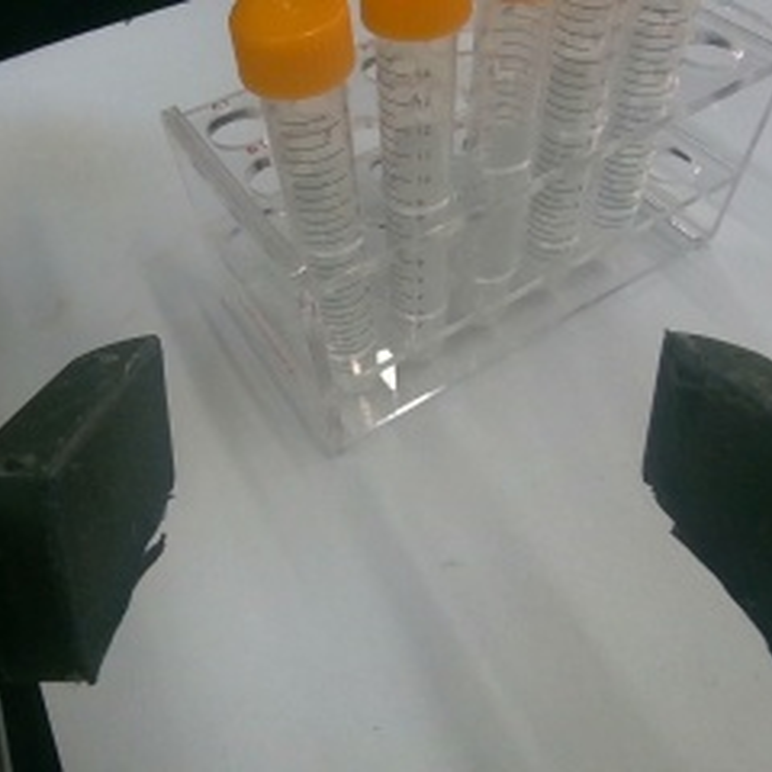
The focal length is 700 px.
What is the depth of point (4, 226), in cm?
27.5
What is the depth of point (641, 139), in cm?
18.8
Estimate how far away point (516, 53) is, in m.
0.14
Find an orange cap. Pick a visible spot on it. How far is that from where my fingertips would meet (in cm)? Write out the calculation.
Where the fingertips would meet: at (414, 426), depth ≈ 11.2 cm
Orange cap: at (291, 33), depth ≈ 11.3 cm
Ahead = object depth − fingertip depth = 11.3 − 11.2 = 0.1 cm
Right of the fingertips ≈ -2.0 cm
Down from the fingertips ≈ -6.4 cm
Distance = √(ahead² + right² + down²) = √(0.1² + (-2.0)² + (-6.4)²) = 6.7 cm
